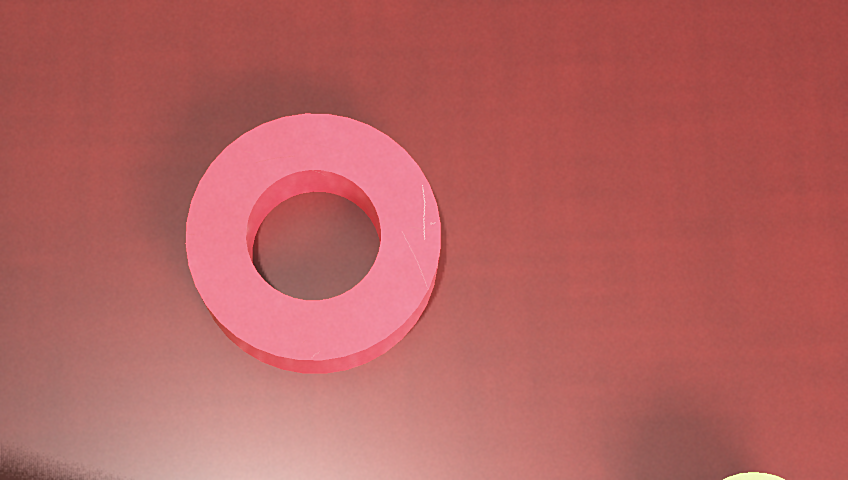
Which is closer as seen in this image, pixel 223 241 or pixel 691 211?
pixel 223 241

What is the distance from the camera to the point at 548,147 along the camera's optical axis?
40.8 cm

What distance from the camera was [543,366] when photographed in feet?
1.29

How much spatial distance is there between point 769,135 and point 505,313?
0.08 metres

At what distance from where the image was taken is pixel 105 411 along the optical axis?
0.39 meters

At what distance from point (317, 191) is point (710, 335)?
0.10 meters

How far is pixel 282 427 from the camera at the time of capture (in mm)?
389

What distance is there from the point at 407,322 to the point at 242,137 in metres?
0.06

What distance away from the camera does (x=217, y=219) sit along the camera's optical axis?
0.38m

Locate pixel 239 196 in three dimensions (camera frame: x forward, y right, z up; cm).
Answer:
(38.3, -4.4, 1.0)

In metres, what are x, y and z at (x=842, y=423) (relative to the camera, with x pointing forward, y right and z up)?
(0.393, 0.102, -0.045)

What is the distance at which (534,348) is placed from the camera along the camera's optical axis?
39.6 centimetres

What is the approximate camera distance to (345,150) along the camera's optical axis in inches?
15.23

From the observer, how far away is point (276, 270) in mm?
399

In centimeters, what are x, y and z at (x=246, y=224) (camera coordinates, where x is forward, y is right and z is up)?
(38.2, -4.2, 0.4)

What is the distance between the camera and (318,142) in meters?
0.39

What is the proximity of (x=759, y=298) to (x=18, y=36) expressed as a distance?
0.653ft

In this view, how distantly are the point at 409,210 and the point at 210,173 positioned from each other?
0.05 metres

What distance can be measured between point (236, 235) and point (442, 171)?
5.7 cm
